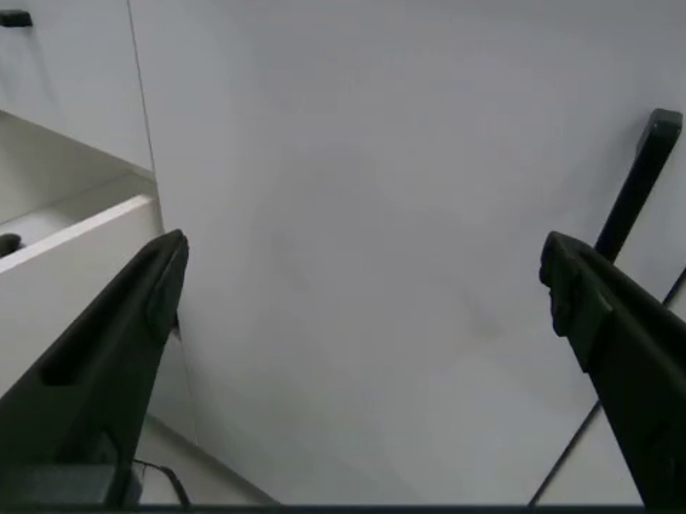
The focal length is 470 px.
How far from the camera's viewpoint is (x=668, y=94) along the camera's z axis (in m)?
0.199

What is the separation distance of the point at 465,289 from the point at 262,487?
0.480m

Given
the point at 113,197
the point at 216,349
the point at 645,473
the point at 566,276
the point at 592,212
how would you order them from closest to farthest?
the point at 645,473, the point at 566,276, the point at 592,212, the point at 216,349, the point at 113,197

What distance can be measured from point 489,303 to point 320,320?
147 millimetres

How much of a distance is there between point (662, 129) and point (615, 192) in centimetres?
4.1

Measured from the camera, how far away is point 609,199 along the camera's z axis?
0.229m

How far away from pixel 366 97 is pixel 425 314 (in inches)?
5.95

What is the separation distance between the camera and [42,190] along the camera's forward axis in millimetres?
652

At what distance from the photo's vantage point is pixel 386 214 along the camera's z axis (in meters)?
0.301

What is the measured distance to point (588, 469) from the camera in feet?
1.041

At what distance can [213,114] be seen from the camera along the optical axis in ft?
1.106

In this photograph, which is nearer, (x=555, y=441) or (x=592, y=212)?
(x=592, y=212)

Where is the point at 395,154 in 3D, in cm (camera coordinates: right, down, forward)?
(3.1, -6.1, 27.7)

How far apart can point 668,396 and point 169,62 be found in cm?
35.5

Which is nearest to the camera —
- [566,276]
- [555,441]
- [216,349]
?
[566,276]

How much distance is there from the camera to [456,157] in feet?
0.848

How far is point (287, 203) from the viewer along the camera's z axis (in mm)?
341

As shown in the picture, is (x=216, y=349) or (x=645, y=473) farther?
(x=216, y=349)

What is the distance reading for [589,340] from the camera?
0.333ft

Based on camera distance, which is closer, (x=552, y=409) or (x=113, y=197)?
(x=552, y=409)

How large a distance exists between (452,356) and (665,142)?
0.193 metres

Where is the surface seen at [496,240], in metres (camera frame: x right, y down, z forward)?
(0.089, -0.009, 0.271)

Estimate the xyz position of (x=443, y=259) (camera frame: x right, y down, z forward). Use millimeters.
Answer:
(64, 2, 295)
